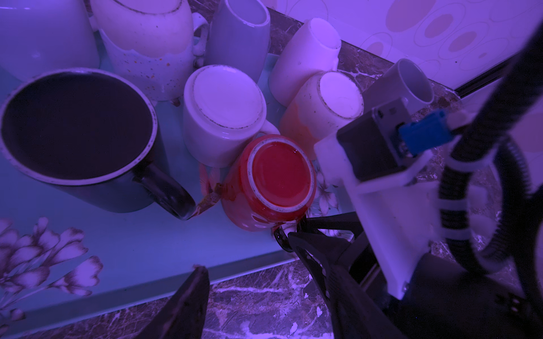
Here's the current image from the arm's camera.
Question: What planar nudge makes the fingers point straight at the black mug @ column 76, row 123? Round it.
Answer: Move 12 cm left and 6 cm up.

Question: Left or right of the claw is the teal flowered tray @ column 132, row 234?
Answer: Easy: left.

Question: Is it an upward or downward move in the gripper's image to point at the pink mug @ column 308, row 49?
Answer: Up in the wrist-cam view.

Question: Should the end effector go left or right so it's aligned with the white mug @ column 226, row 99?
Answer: That's left.

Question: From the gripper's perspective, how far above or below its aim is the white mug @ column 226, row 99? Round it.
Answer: The white mug @ column 226, row 99 is 6 cm up.

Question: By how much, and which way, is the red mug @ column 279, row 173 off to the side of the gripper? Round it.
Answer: Close to 1 cm right.

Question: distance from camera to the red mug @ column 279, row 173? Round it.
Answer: 18 cm or so.

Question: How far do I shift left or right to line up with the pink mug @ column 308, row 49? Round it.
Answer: Best guess: 5 cm right.

